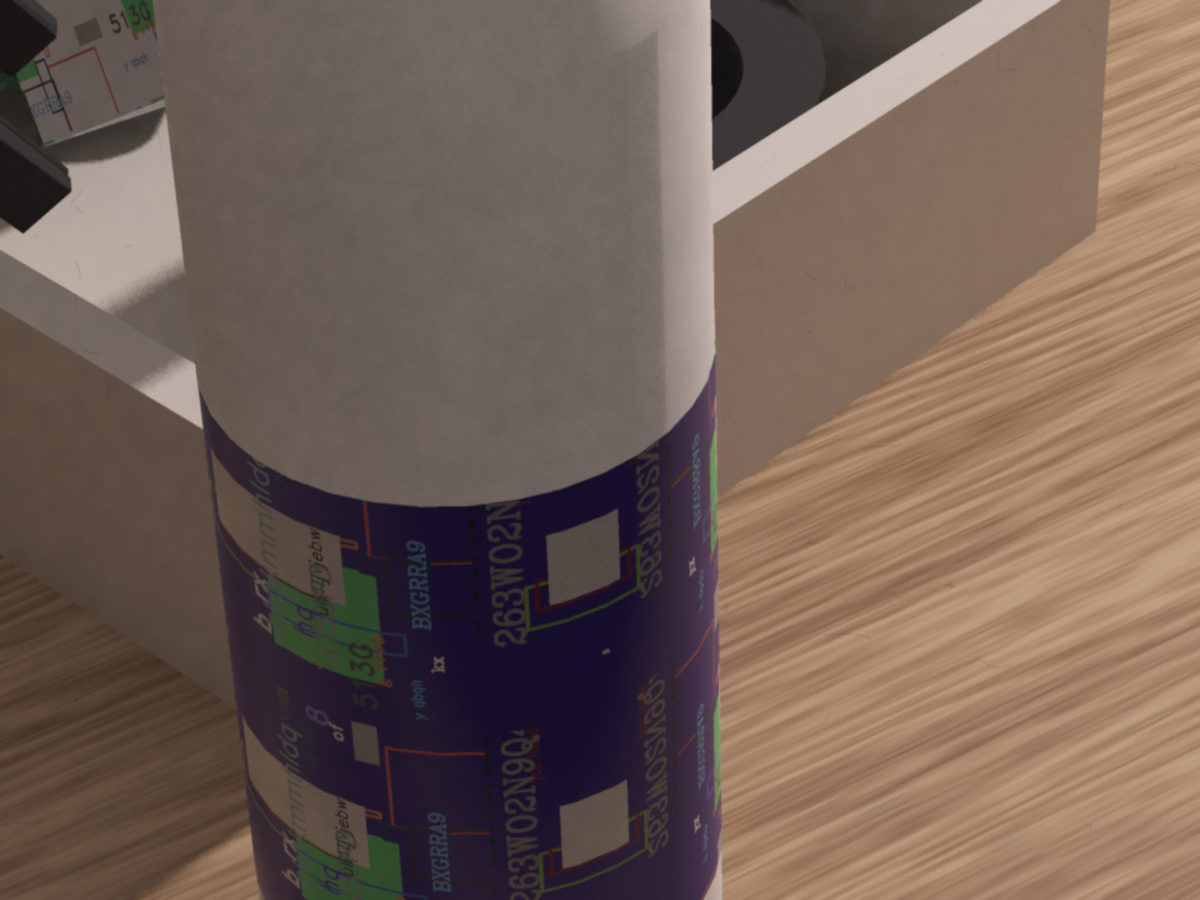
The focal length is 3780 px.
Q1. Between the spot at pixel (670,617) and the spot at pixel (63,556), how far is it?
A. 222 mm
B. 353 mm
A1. A. 222 mm

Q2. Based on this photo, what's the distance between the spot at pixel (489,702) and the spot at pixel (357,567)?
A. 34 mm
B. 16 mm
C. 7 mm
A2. A. 34 mm

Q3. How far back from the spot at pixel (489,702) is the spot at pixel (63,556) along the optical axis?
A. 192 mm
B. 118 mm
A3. A. 192 mm

